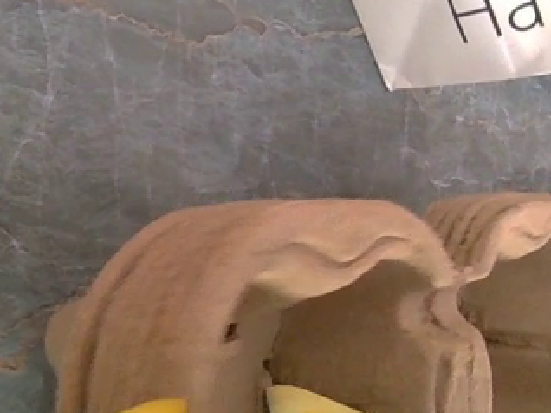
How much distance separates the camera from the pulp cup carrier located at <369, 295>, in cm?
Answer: roughly 18.2 centimetres
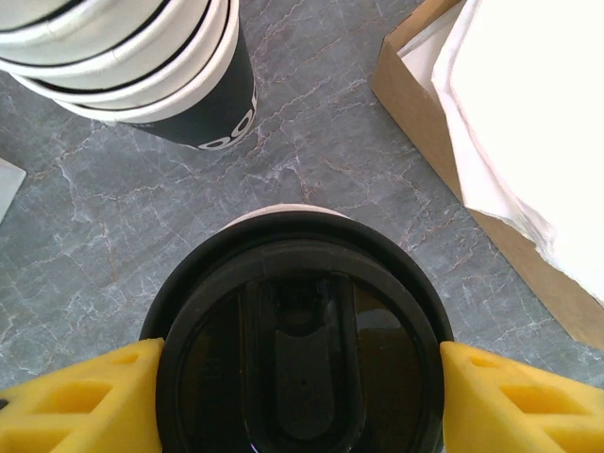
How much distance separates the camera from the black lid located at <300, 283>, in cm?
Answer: roughly 8.8 centimetres
